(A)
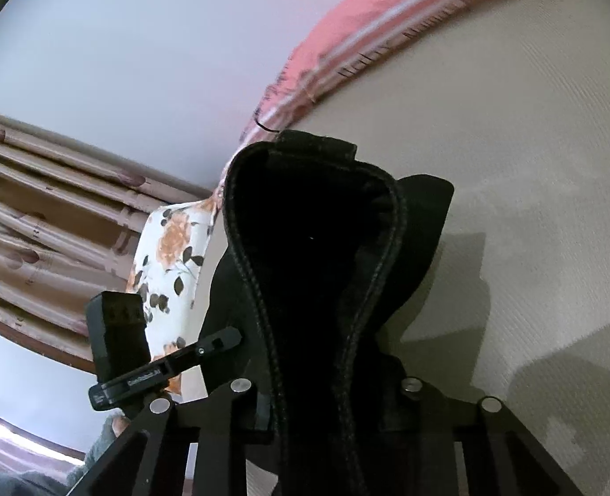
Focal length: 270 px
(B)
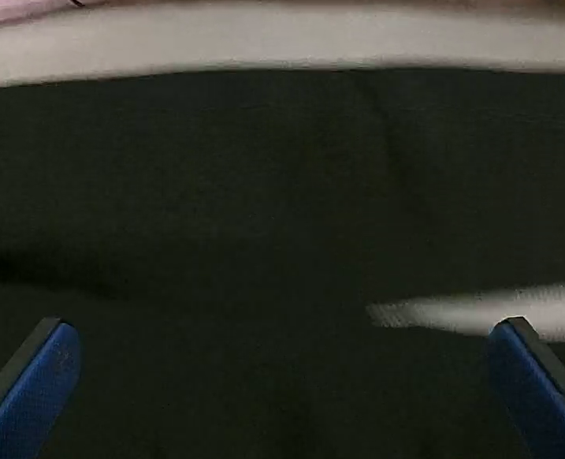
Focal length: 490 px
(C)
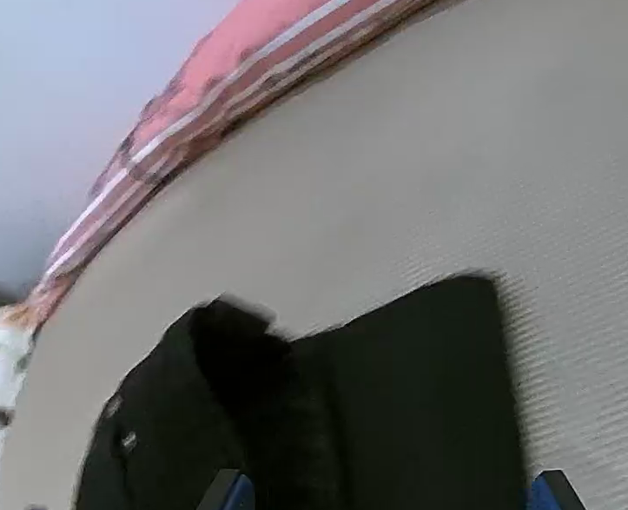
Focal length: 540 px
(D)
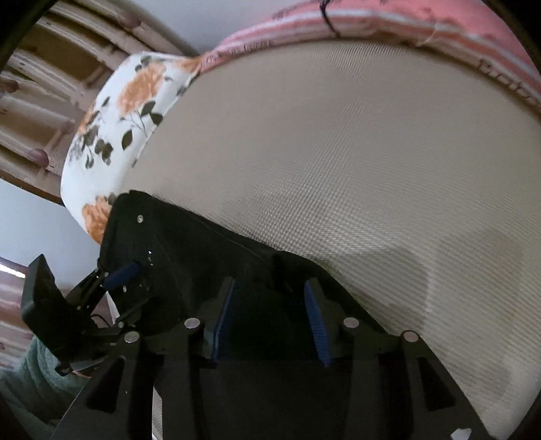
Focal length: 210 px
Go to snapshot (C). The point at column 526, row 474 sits 16 centimeters from the camera.
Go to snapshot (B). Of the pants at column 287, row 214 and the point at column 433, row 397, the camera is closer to the point at column 433, row 397.
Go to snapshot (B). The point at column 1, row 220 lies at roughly 25 centimeters from the camera.
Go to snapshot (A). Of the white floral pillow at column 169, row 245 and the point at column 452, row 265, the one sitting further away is the white floral pillow at column 169, row 245.
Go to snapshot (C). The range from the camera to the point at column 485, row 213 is 25 centimeters.
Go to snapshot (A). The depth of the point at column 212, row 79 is 59 centimeters.
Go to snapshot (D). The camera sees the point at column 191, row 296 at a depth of 15 centimeters.
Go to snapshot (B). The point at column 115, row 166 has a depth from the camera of 30 centimeters.
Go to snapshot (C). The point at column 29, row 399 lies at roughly 66 centimeters from the camera.
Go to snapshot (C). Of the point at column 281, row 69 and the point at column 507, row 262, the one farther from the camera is the point at column 281, row 69.
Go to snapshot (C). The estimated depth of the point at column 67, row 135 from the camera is 80 centimeters.
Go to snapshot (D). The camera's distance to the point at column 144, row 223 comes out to 21 centimeters.
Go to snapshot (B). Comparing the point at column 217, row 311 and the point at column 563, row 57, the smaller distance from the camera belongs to the point at column 217, row 311.
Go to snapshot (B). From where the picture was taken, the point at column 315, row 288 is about 23 centimeters away.
